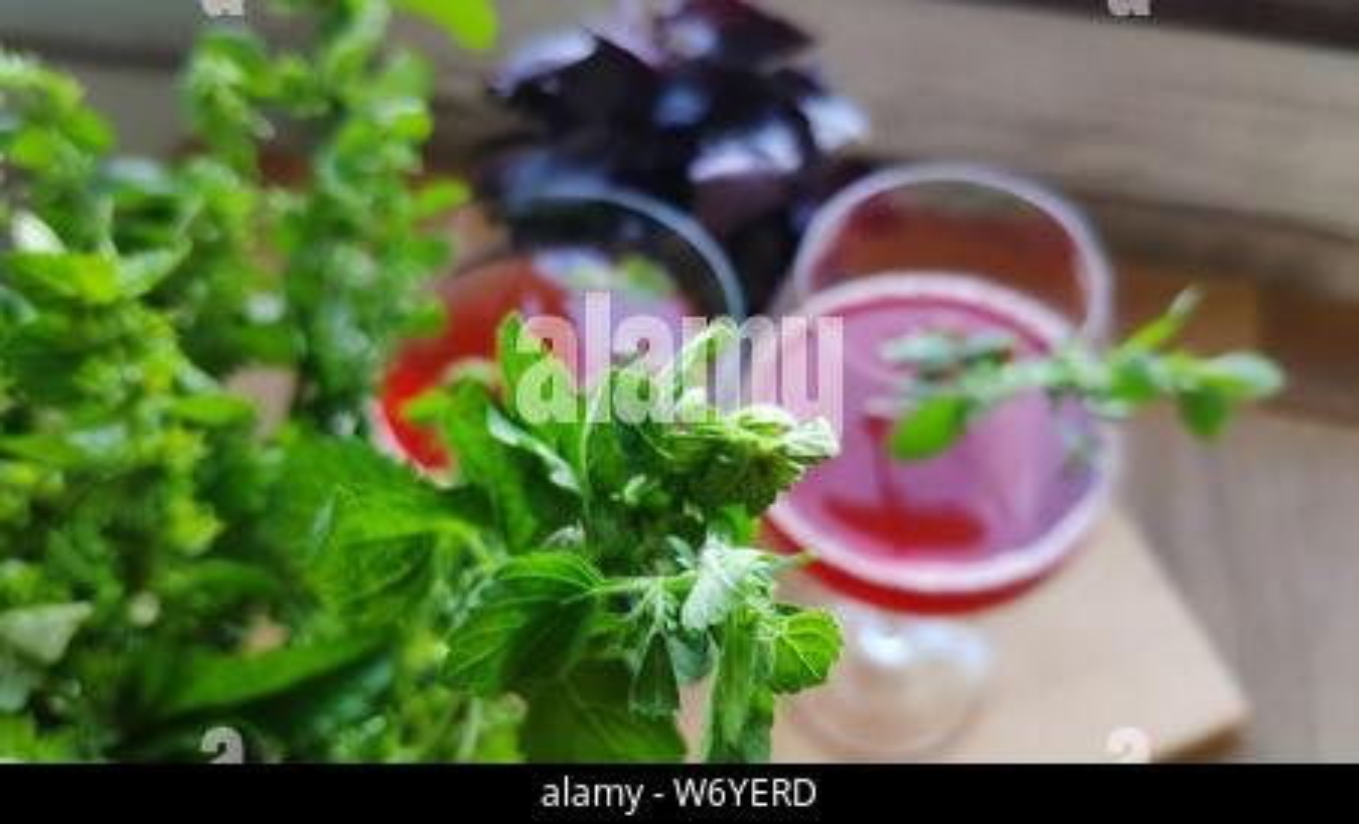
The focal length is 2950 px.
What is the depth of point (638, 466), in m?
0.497
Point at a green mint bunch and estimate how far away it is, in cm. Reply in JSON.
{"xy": [587, 553], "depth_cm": 50.0}
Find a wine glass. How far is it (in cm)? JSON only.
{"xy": [961, 490], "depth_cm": 74.8}
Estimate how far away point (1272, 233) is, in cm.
78.4
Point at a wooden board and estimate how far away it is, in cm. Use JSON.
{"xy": [1088, 665], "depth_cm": 76.6}
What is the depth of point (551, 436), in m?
0.509
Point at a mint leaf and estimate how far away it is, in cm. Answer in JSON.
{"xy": [1067, 375], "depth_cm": 67.9}
